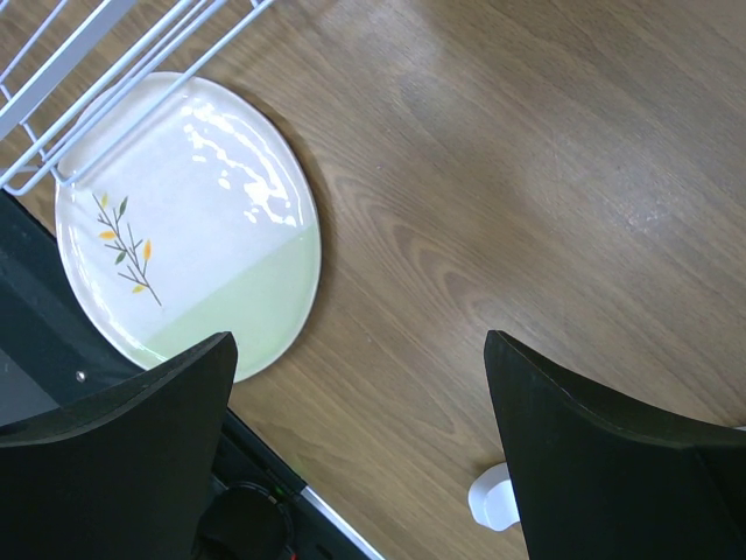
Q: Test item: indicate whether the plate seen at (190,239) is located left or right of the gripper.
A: Left!
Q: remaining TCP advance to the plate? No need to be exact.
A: 144 millimeters along the approach axis.
